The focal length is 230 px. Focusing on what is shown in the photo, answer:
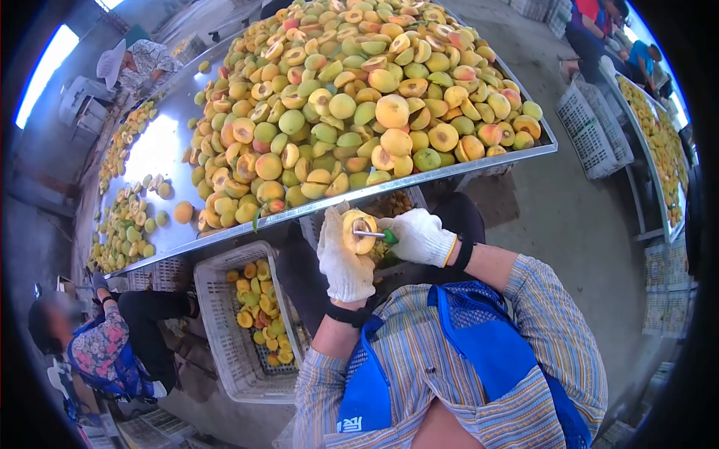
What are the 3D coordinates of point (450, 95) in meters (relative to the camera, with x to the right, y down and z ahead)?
(0.224, -0.290, 0.433)

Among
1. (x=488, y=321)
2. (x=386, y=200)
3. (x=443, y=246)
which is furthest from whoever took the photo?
(x=386, y=200)

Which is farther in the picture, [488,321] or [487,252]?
[487,252]

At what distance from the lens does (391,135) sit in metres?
0.445

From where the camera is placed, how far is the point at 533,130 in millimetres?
434

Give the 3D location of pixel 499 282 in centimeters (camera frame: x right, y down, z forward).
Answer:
(24.2, 9.9, 31.2)

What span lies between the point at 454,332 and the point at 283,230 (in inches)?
29.98

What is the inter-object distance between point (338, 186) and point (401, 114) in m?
0.201

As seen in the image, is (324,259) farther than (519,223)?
No

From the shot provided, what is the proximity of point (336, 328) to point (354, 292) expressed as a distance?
0.209 feet

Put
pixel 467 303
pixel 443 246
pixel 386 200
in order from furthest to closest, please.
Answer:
pixel 386 200 → pixel 443 246 → pixel 467 303

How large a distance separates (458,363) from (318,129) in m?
0.515

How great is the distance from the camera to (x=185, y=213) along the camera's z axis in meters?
0.551

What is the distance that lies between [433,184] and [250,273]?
79.5 cm

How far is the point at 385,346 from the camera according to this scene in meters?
0.301

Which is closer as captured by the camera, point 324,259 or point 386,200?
point 324,259

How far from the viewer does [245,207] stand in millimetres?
502

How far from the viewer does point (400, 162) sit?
1.487 ft

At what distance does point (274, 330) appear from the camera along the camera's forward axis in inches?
32.14

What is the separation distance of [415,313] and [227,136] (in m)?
0.617

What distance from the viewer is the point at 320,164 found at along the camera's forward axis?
528 mm

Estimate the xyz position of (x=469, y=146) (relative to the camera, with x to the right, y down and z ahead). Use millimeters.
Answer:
(261, -169, 447)

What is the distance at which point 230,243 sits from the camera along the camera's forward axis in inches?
39.70
